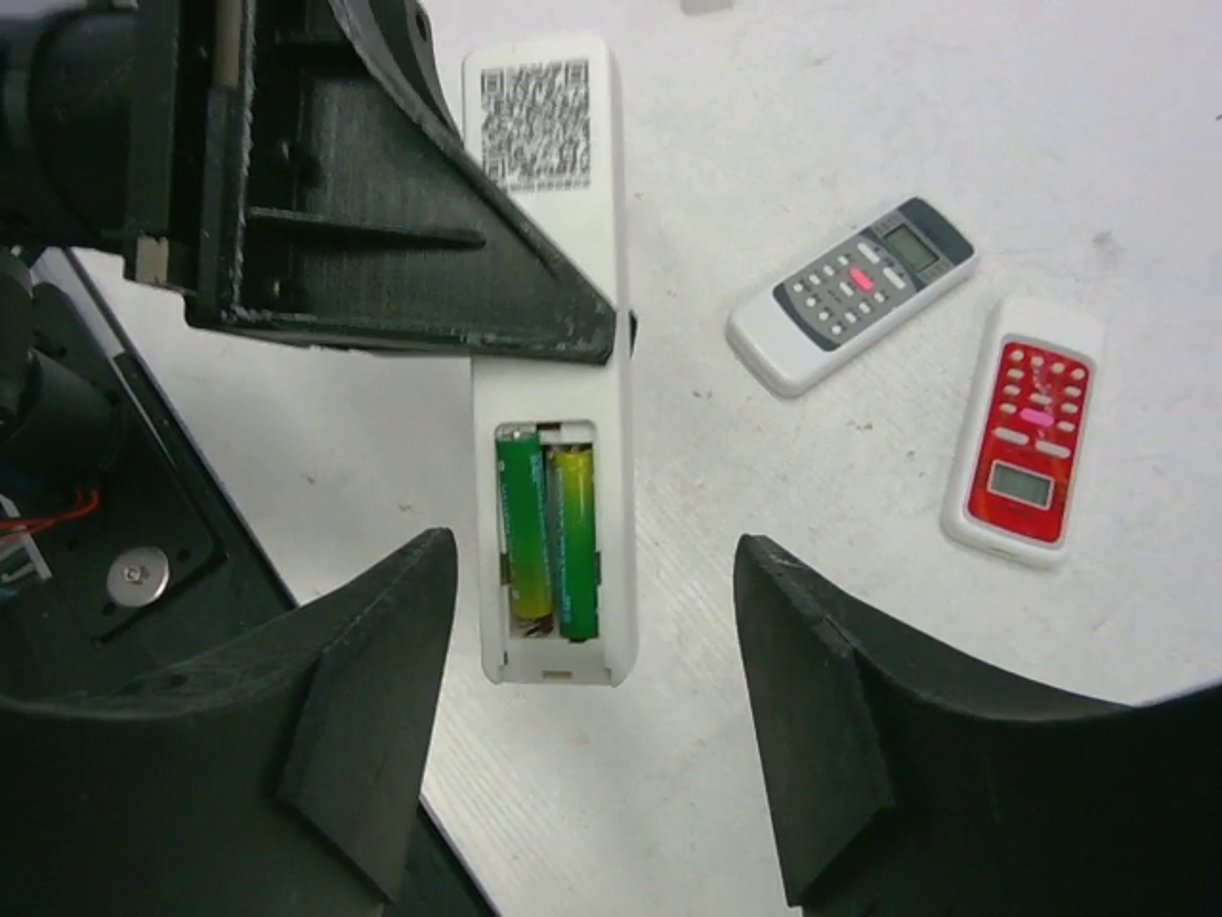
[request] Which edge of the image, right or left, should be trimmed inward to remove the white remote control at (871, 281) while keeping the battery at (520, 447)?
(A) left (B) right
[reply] (B) right
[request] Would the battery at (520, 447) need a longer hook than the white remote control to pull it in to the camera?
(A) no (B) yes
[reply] (A) no
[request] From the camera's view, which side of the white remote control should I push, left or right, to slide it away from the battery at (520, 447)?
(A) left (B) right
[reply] (A) left
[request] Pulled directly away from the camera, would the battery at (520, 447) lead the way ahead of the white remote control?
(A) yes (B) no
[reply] (B) no
